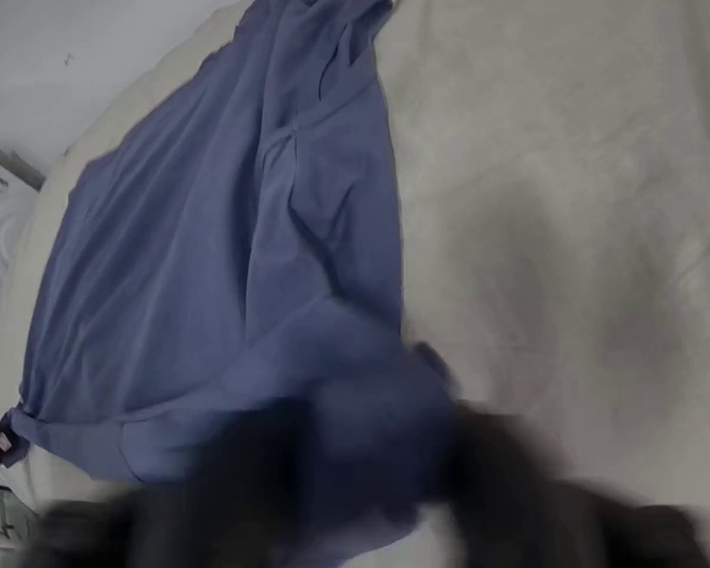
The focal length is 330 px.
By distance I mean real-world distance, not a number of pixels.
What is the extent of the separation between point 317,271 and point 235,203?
0.275ft

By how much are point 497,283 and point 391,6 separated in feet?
0.868

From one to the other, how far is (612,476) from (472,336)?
76mm

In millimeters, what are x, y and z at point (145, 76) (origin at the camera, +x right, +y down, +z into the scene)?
(-590, -555, 684)

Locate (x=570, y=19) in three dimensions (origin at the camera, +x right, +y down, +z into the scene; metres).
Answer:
(0.148, -0.181, 0.147)

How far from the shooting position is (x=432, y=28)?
19.5 centimetres

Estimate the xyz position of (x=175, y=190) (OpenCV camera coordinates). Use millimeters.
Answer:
(-154, -76, 251)

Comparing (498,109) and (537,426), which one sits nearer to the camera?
(537,426)

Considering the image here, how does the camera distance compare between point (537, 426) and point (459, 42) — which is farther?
point (459, 42)

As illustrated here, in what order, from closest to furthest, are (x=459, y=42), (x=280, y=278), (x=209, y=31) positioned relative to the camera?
(x=280, y=278) → (x=459, y=42) → (x=209, y=31)

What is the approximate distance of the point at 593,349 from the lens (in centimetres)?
9.8

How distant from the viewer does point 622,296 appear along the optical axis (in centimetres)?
9.8

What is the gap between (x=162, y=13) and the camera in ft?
2.267

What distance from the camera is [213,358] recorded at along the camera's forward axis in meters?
0.163

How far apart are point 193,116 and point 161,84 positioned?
1.127ft

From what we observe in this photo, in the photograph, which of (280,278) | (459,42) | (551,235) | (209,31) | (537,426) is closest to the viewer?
(537,426)

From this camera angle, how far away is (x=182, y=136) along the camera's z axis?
0.281m

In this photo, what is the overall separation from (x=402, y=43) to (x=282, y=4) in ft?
0.796

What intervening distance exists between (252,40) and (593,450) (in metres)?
0.447

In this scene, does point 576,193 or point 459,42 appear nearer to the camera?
point 576,193

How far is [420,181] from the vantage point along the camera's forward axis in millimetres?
154

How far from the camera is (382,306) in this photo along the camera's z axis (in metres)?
0.139

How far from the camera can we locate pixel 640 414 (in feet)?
0.271
